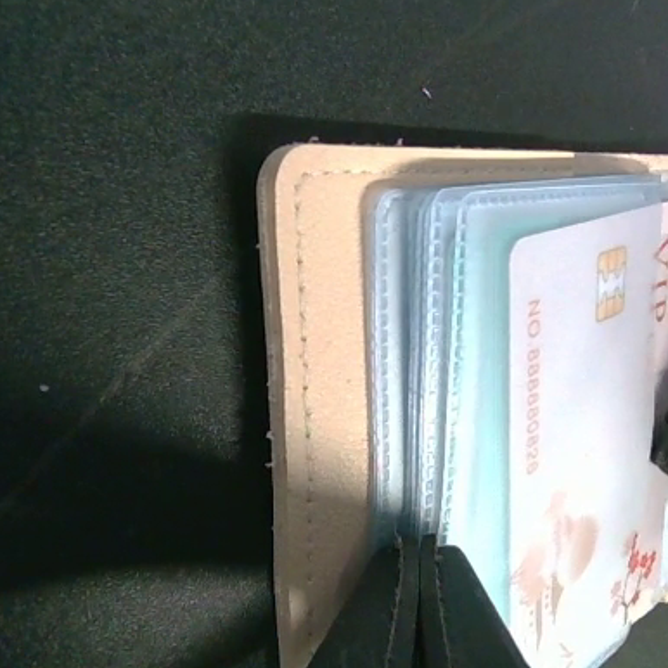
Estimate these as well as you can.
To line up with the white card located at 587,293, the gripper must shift right.
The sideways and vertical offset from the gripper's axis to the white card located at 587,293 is 1.0 in right and 1.3 in up.
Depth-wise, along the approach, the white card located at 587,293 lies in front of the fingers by 1.1 in.
